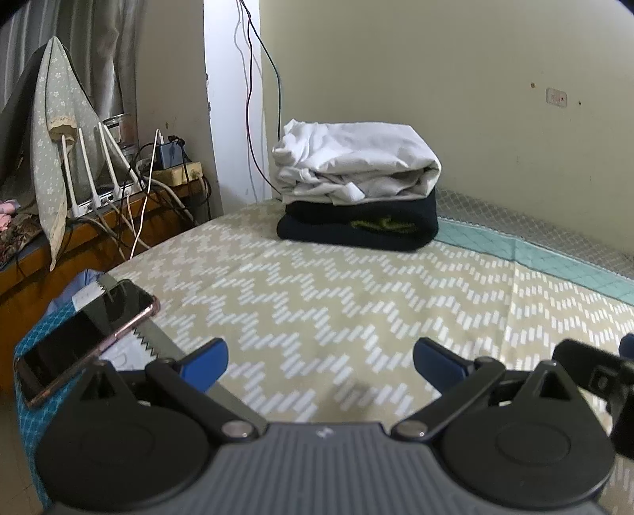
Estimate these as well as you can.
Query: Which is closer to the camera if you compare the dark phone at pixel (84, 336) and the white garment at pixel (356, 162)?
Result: the dark phone
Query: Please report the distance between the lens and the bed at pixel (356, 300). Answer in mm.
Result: 218 millimeters
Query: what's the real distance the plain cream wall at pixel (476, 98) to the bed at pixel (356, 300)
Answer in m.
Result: 0.388 meters
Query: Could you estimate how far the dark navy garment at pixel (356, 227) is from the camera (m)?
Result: 0.300 meters
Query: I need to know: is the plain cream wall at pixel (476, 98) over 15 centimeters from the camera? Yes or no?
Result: yes
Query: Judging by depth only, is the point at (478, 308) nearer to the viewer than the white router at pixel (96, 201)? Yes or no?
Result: yes
